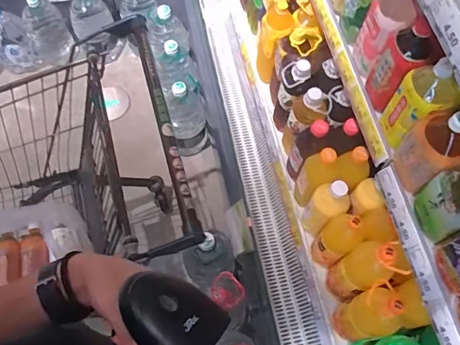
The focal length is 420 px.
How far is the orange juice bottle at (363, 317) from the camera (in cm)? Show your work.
Opposite edges: (332, 314), (403, 314)
Actual size ≈ 15.9 cm
Size in the image = 403 − 332 = 71 px
Distance = focal length × actual size ÷ size in the image = 420 × 15.9 ÷ 71 = 94.1 cm
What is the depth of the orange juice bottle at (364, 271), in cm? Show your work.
Opposite edges: (326, 282), (404, 253)
Actual size ≈ 19.6 cm
Size in the image = √((404 − 326)² + (282 − 253)²) = 83 px
Distance = focal length × actual size ÷ size in the image = 420 × 19.6 ÷ 83 = 99.2 cm
